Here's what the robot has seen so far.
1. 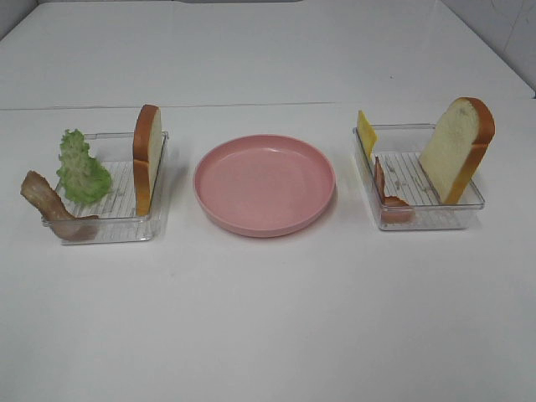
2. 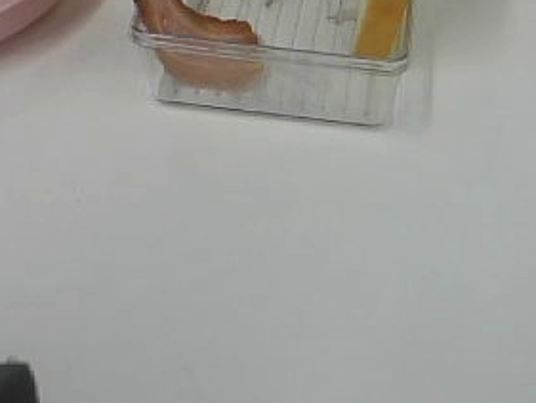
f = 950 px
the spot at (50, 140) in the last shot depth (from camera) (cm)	46.7
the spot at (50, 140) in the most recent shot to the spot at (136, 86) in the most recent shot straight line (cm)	5.2
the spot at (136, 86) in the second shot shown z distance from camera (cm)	49.0
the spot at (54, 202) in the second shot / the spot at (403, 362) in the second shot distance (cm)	17.4
